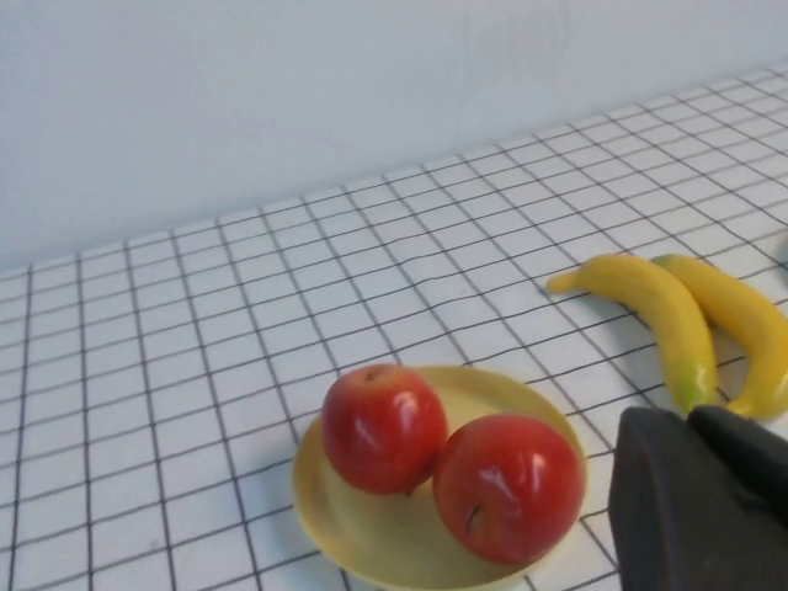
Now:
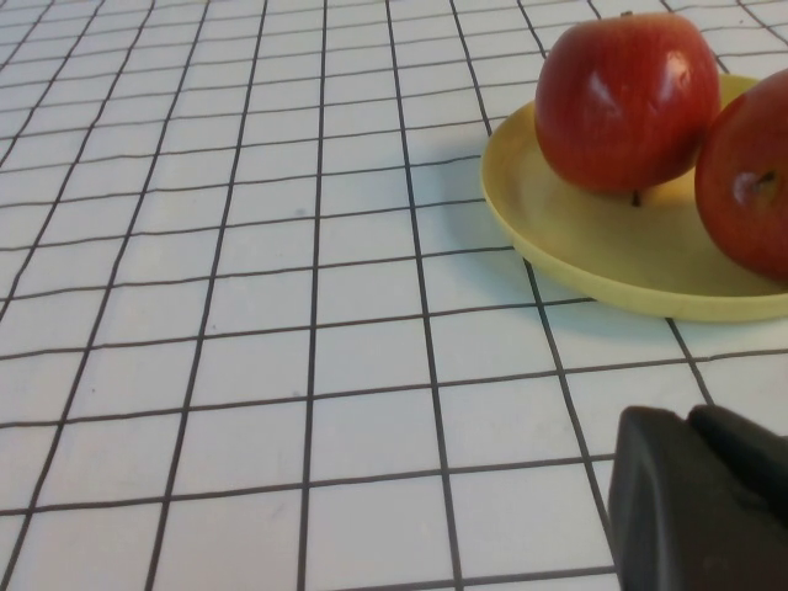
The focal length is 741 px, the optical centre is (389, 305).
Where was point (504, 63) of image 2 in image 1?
[296, 356]
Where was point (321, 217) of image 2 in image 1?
[172, 546]
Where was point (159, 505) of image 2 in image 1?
out of view
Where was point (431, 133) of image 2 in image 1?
[250, 439]
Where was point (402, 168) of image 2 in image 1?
[230, 481]
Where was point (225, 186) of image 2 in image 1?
[84, 528]
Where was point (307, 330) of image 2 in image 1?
out of view
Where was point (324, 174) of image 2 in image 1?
[167, 499]
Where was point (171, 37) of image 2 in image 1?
[1, 365]
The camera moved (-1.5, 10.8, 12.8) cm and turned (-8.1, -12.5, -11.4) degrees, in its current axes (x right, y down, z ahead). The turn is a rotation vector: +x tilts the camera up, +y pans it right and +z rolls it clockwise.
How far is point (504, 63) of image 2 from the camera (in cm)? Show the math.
Same point in image 1: (296, 356)
Lens distortion: small
Corrected for the turn = (296, 356) rotated by (8.1, 12.5, 11.4) degrees = (460, 248)
Parallax in y = 248 - 63 = 185 px
Pixels from centre = 248 - 305 = -57 px
Depth = (focal length × move down - pixels from centre × move ahead) / parallax = (741 × 10.8 - (-57) × 12.8) / 185 = (8002.8 - (-729.6)) / 185 = 8732.4 / 185 = 47.2 cm
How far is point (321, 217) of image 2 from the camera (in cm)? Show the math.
Same point in image 1: (172, 546)
Lens distortion: small
Corrected for the turn = (172, 546) rotated by (8.1, 12.5, 11.4) degrees = (313, 399)
Parallax in y = 399 - 217 = 182 px
Pixels from centre = 399 - 305 = 94 px
Depth = (focal length × move down - pixels from centre × move ahead) / parallax = (741 × 10.8 - 94 × 12.8) / 182 = (8002.8 - 1203.2) / 182 = 6799.6 / 182 = 37.4 cm
